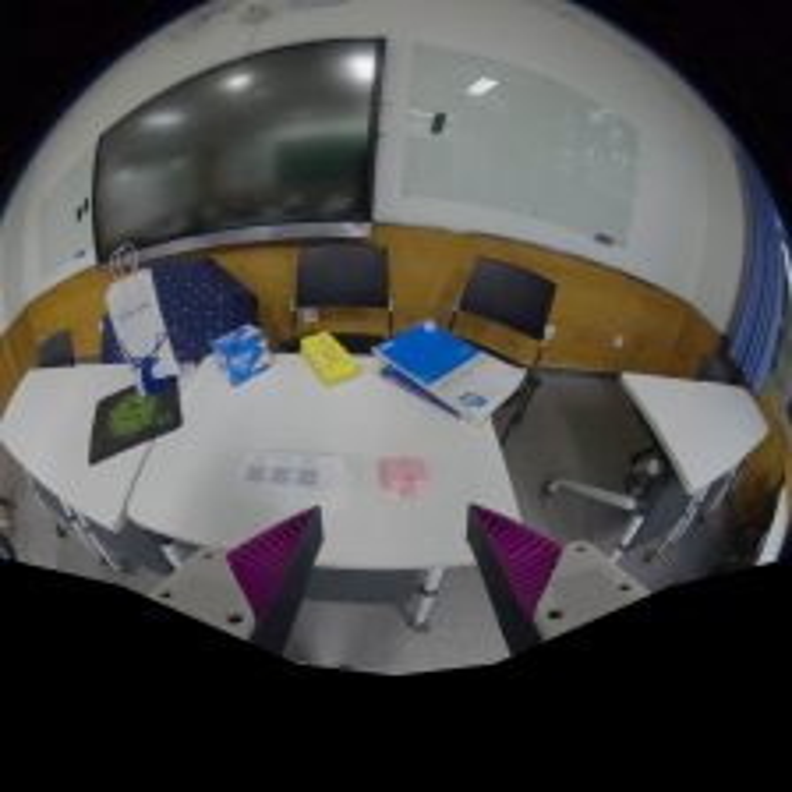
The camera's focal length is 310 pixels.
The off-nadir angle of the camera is 48°.
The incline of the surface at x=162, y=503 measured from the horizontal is 0°.
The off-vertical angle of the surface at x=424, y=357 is 86°.
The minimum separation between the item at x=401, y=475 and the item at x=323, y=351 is 0.23m.
